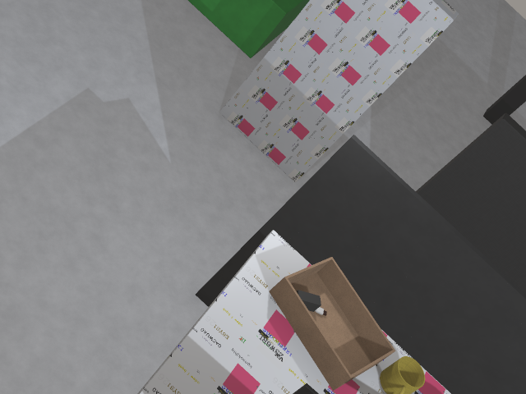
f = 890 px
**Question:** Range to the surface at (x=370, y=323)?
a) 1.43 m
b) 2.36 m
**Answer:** b) 2.36 m

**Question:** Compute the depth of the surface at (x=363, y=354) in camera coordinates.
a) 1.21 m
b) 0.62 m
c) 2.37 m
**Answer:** c) 2.37 m

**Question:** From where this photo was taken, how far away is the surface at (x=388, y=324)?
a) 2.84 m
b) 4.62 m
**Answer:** a) 2.84 m

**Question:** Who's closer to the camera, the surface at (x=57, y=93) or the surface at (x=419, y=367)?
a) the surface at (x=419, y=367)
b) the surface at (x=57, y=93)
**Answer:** a) the surface at (x=419, y=367)

